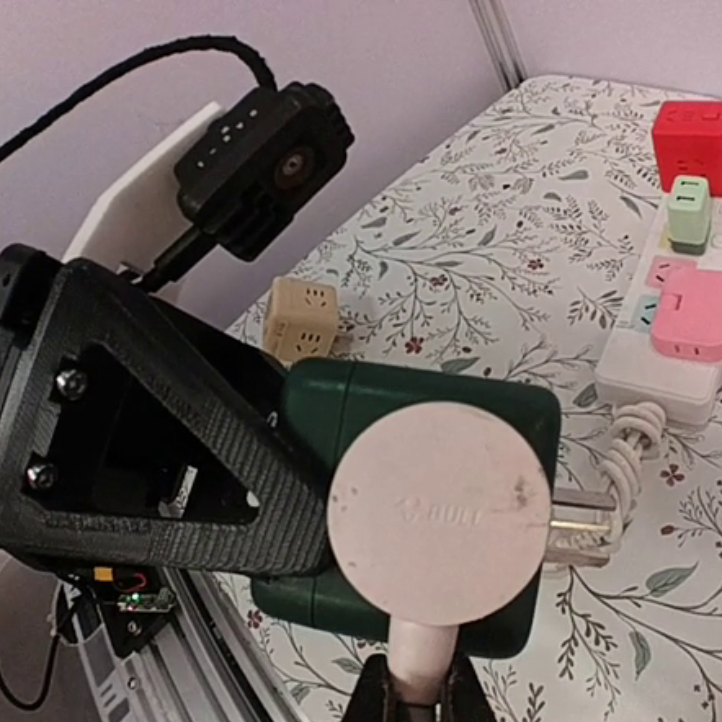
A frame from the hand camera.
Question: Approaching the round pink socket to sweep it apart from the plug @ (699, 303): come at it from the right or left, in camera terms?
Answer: right

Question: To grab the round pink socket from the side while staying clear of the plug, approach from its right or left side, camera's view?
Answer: left

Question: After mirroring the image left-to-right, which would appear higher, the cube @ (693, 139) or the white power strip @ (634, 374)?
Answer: the cube

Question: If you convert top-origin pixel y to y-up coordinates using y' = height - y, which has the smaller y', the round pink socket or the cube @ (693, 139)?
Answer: the round pink socket

